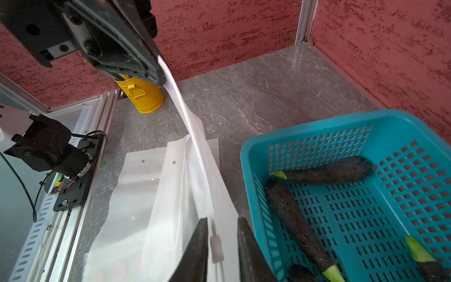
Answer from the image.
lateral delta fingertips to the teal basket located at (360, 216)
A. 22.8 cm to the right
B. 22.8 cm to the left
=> A
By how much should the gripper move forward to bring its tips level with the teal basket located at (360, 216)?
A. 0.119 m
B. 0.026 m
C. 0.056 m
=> A
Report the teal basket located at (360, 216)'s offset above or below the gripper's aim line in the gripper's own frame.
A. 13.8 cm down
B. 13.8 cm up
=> A
